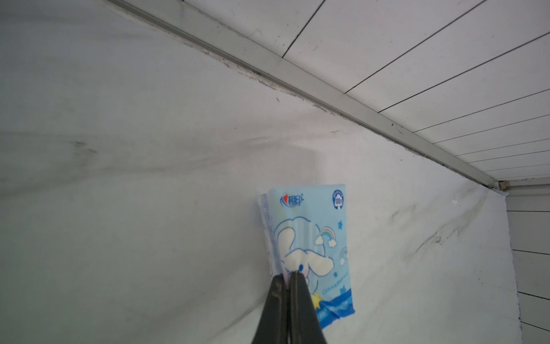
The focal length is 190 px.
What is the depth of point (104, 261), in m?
0.077
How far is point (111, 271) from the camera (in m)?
0.077
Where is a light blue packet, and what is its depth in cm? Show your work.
Location: (302, 213)
Endpoints: (269, 260), (347, 254)
Size in pixels = sqrt((347 - 269)**2 + (260 - 254)**2) = 78 px
True size ~ 4.5 cm
Depth = focal length * true size / size in pixels = 190 * 4.5 / 78 = 11.0 cm
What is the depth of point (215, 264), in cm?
9.6
